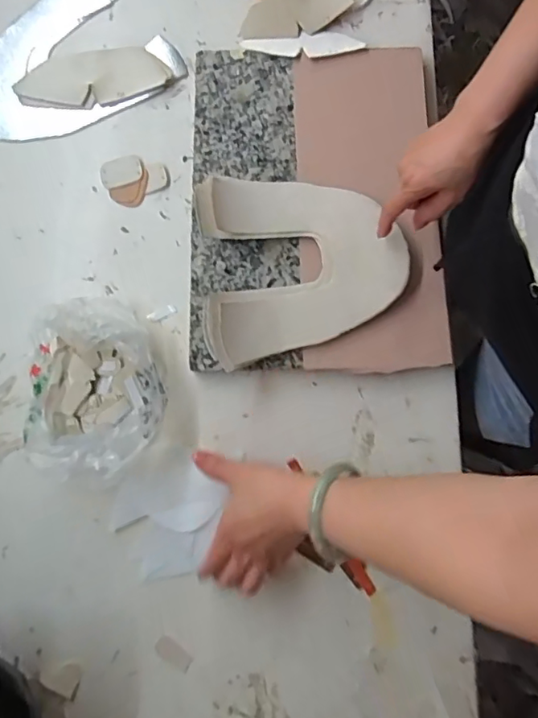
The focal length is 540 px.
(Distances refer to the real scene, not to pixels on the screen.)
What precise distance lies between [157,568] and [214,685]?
0.12m

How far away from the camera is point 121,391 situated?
2.019 ft

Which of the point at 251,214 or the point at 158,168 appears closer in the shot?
the point at 251,214

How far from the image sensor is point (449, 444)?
0.61 meters

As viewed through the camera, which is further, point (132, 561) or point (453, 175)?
point (132, 561)

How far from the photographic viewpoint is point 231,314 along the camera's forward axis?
553 millimetres

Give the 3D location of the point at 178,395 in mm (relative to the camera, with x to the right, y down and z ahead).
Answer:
(-96, 25, 617)

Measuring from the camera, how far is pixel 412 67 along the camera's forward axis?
0.59m

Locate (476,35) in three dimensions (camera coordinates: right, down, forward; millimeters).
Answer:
(595, -917, 1309)

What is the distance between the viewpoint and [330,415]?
0.62 metres

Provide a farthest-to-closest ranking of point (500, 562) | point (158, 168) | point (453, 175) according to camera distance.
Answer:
point (158, 168)
point (453, 175)
point (500, 562)

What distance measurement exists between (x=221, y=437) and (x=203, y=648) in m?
0.19

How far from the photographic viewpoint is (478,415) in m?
0.65

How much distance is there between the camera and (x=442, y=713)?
2.112 ft

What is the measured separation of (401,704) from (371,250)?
17.29 inches

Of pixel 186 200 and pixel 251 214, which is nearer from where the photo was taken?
pixel 251 214

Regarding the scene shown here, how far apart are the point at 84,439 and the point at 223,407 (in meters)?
0.14

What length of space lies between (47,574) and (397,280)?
1.509 feet

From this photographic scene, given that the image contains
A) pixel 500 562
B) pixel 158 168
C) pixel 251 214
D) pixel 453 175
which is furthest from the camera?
pixel 158 168

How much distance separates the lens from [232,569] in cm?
56.7

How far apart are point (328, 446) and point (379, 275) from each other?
0.635 ft

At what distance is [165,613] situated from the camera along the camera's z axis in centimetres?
62.8

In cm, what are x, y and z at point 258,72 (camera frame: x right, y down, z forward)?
(-1.2, -35.1, 58.3)
